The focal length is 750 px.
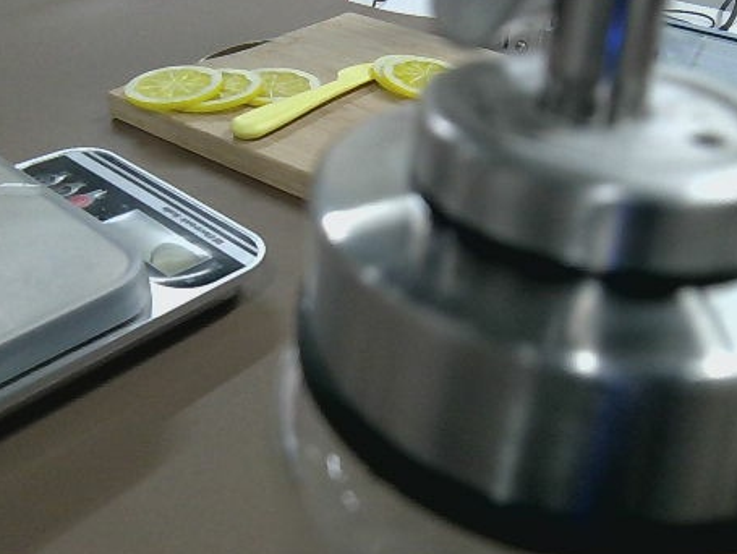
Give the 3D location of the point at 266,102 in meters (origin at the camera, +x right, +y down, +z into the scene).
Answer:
(-0.060, -0.103, 0.444)

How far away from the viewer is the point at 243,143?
0.407 m

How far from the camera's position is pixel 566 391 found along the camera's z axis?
0.113 m

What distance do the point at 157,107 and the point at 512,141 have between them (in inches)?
13.93

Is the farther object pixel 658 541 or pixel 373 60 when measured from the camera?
pixel 373 60

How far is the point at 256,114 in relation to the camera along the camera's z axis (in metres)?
0.419

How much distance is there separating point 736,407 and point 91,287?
8.40 inches

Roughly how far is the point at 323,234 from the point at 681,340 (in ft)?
0.202

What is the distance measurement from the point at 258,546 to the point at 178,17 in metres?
0.531

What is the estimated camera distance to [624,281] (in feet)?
0.389

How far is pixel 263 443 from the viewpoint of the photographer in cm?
25.7

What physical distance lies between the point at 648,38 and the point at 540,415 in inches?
2.37

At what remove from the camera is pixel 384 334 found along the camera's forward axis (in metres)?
0.121

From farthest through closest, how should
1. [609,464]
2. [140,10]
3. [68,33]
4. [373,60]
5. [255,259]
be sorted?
[140,10], [68,33], [373,60], [255,259], [609,464]

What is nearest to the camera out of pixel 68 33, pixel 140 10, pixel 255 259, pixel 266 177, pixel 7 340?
pixel 7 340

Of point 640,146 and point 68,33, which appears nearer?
point 640,146

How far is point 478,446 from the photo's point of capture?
4.74 inches

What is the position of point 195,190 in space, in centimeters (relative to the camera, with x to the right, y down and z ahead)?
(-9.1, -4.6, 39.9)

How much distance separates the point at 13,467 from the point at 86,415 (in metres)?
0.028

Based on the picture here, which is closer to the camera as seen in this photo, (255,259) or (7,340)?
(7,340)

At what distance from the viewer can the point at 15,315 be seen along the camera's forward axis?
25.2cm

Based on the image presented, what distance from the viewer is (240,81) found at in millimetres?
458

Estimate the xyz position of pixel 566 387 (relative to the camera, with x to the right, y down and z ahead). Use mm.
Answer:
(30, 17, 112)
